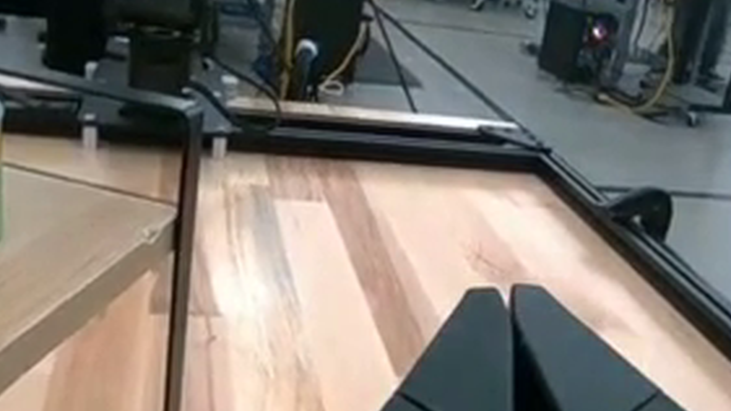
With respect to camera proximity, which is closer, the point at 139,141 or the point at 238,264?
the point at 238,264

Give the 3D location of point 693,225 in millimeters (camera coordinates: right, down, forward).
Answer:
(1353, 80, 3396)

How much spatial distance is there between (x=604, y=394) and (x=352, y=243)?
556mm

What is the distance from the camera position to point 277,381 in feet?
1.475

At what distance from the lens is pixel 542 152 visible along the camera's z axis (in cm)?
85.8

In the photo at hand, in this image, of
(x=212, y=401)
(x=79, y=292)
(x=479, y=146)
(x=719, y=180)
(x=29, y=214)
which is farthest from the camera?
(x=719, y=180)

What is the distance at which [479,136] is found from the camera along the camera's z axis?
0.887 meters

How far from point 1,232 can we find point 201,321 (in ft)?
0.892

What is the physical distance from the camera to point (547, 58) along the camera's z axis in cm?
563.9

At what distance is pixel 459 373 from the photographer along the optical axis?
0.257 feet

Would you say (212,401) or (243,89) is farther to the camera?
(243,89)

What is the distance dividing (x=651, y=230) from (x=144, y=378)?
467 millimetres

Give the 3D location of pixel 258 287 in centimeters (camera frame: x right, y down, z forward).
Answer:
(-6.7, 5.2, 54.3)

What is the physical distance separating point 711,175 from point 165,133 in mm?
3835

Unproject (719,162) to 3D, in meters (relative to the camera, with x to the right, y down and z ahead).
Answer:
(1.862, -0.226, 4.313)

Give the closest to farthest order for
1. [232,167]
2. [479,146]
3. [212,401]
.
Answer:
[212,401], [232,167], [479,146]

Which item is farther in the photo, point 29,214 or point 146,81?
point 146,81

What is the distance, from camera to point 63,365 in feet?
1.424

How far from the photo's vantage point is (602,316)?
0.574 meters

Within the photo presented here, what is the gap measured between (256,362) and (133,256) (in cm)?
23.4

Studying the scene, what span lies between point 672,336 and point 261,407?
291mm

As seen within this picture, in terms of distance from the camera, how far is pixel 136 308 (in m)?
0.497

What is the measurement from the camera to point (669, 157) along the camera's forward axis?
4.299 m
